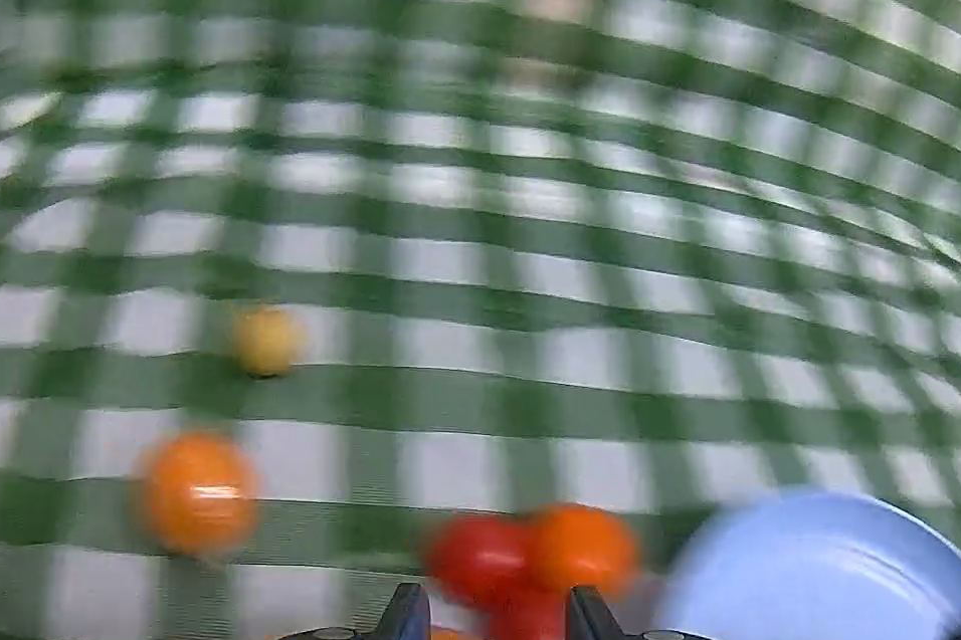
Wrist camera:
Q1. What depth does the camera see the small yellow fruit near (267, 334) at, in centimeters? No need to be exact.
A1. 27 cm.

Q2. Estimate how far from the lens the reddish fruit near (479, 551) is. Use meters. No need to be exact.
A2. 0.24 m.

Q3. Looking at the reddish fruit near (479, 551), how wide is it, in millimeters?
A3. 33 mm.

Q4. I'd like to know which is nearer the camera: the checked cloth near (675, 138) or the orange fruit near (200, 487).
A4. The orange fruit.

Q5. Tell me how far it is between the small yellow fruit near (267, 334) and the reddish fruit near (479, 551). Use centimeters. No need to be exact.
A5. 11 cm.

